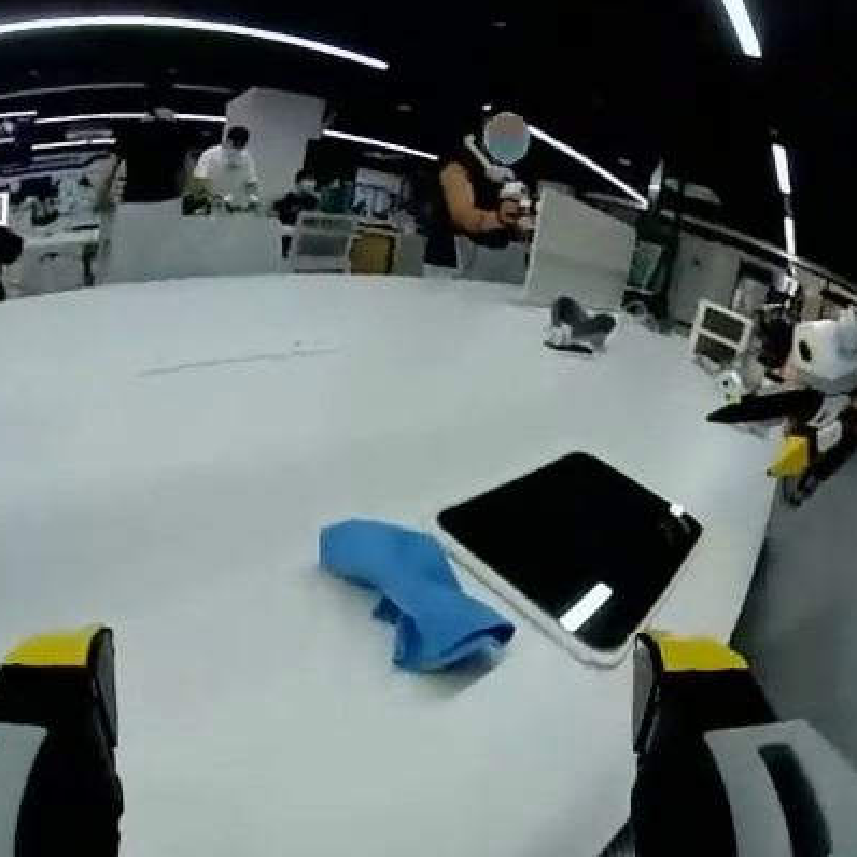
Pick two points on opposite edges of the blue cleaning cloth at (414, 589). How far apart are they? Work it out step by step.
True size ≈ 5.4 cm
Edge pixels: (381, 619), (448, 559)
Apparent size = √((448 − 381)² + (619 − 559)²) = 90 px
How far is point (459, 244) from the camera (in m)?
1.737
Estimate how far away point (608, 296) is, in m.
1.601
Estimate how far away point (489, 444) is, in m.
0.450
